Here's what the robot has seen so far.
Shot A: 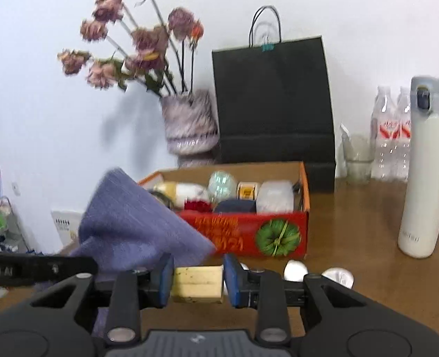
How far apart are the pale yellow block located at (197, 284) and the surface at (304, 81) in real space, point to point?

46.5 centimeters

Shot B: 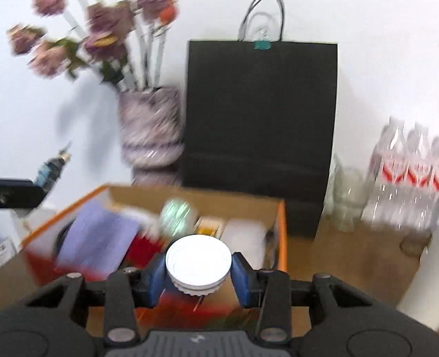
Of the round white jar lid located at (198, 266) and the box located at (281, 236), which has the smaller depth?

the round white jar lid

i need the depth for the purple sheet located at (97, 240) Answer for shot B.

31.5 centimeters

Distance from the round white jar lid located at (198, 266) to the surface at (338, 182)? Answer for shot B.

41.3 centimeters

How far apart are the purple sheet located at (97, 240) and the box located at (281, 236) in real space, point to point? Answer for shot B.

24.2 centimeters

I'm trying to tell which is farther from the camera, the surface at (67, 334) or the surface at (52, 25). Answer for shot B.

the surface at (52, 25)

